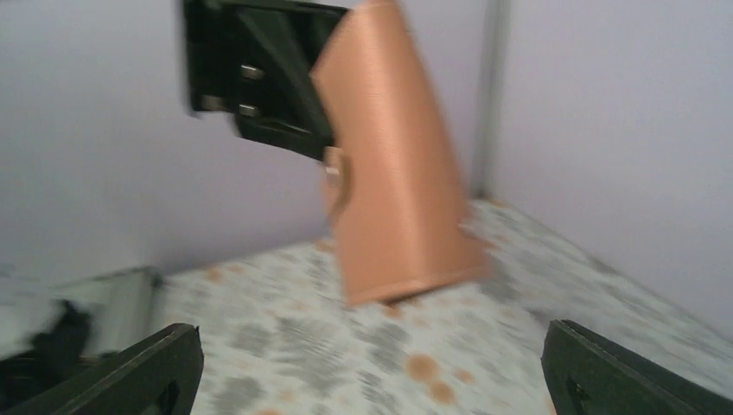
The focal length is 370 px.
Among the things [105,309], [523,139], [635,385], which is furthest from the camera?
[523,139]

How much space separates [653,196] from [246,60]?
0.59 metres

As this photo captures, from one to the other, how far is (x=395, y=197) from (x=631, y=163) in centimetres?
58.9

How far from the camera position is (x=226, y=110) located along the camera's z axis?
0.20 meters

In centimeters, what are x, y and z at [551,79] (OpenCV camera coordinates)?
(32.6, -23.5, 65.6)

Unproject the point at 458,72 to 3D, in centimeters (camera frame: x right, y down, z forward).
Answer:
(18.3, -28.0, 74.8)

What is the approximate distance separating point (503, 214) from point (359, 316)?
419 millimetres

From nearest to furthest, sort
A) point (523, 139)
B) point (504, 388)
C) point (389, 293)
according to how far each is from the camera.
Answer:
1. point (389, 293)
2. point (504, 388)
3. point (523, 139)

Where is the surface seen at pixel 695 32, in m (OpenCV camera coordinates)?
(0.399, -0.217, 0.448)

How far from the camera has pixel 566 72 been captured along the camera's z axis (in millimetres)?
624

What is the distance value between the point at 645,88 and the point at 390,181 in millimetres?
570

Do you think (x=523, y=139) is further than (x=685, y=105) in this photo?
Yes

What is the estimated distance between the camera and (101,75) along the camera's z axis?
21.14 inches

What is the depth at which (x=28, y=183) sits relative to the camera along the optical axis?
0.56 metres

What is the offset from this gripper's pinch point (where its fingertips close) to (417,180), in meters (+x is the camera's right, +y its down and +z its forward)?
(0.013, -0.044, 0.022)

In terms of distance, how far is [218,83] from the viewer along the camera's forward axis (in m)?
0.20

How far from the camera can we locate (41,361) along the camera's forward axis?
341 mm

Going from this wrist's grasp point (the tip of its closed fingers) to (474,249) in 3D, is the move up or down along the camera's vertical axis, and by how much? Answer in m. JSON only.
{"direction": "up", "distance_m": 0.022}

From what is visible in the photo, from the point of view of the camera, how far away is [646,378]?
0.206 ft

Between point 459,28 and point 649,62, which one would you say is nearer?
point 649,62

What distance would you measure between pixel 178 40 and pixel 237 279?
38.9 centimetres

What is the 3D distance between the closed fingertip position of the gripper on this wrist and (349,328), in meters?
0.46

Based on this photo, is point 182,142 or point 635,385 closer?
point 635,385

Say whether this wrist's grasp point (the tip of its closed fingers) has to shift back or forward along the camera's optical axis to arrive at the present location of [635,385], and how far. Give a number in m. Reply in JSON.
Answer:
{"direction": "back", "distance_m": 0.031}

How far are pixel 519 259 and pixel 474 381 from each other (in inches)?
10.88

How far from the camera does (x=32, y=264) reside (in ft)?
2.03

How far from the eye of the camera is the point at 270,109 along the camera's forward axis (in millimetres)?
191
